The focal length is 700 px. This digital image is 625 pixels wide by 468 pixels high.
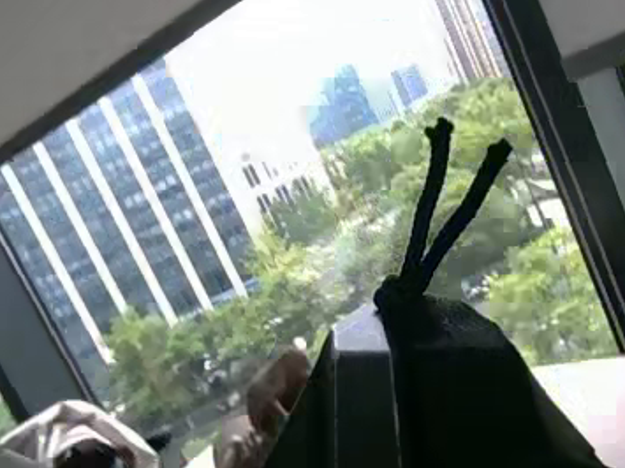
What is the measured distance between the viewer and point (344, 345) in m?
0.078

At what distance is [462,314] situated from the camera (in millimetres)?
84

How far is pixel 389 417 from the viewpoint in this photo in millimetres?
65

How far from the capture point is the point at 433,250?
105 millimetres

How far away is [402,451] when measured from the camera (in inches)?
2.46

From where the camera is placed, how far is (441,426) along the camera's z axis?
0.212ft
